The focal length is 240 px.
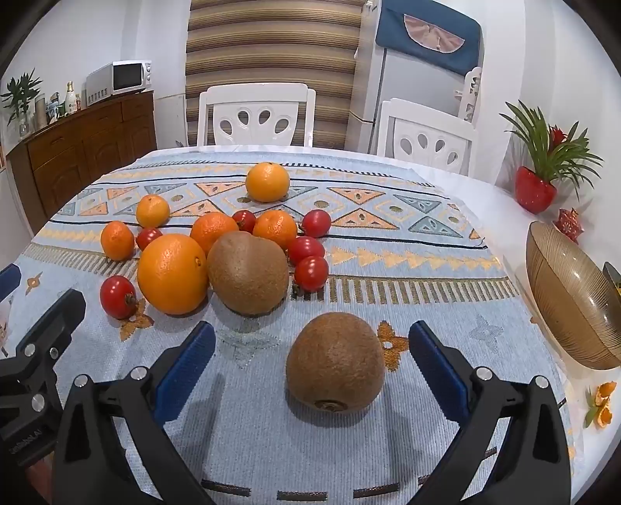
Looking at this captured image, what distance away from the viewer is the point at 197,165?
375 mm

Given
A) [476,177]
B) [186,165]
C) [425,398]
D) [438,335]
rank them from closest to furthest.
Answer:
1. [425,398]
2. [438,335]
3. [186,165]
4. [476,177]

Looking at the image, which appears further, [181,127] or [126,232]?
[181,127]

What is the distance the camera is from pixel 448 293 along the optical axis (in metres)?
0.202

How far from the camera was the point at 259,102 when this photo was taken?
61.4 centimetres

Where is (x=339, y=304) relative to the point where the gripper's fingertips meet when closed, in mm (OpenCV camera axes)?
(22, 1, 58)

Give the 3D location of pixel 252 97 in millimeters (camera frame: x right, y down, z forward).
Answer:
(-180, -487, 602)

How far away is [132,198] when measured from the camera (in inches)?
11.41

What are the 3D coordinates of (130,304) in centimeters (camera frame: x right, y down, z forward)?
(-14.2, 3.8, 14.6)

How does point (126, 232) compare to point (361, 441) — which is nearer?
point (361, 441)

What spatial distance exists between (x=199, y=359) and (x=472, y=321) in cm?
21.4

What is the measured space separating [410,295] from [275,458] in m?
0.168

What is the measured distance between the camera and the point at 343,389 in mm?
98

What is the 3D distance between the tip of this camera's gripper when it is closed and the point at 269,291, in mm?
41

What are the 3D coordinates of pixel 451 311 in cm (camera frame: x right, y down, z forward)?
(12.7, 4.9, 18.6)

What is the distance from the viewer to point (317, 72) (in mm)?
1345

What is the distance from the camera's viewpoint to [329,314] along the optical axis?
5.20 inches

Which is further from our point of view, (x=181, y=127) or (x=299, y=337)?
(x=181, y=127)

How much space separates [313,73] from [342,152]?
4.304 feet

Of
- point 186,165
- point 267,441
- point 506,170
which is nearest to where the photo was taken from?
point 267,441

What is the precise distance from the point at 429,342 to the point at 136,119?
74.90 inches

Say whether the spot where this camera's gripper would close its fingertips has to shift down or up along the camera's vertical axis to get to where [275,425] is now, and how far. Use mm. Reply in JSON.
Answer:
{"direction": "down", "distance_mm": 61}

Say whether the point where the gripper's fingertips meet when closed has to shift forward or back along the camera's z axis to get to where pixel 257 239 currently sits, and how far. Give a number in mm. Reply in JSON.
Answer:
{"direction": "forward", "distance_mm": 31}

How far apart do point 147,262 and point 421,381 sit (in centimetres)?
20.4

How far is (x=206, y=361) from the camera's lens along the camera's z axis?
0.097 meters

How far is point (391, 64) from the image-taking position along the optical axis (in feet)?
2.639

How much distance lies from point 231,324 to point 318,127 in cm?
179.0
